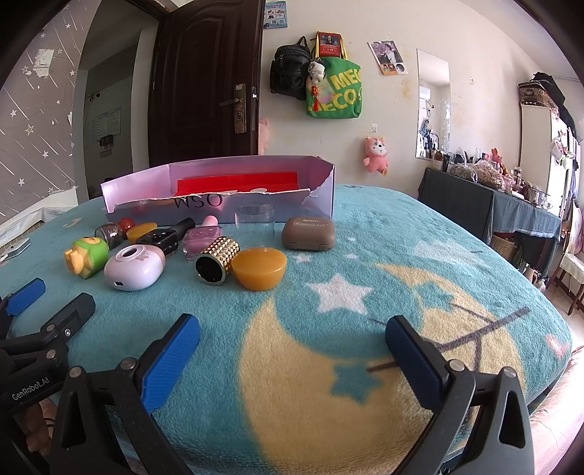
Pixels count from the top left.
[INFO] distance camera to the surface at (154, 116): 102.3 centimeters
[INFO] distance camera to the surface at (376, 402): 7.3 centimeters
[INFO] distance camera to the surface at (432, 129): 115.2 centimeters
[INFO] distance camera to the surface at (179, 381): 7.8 centimeters
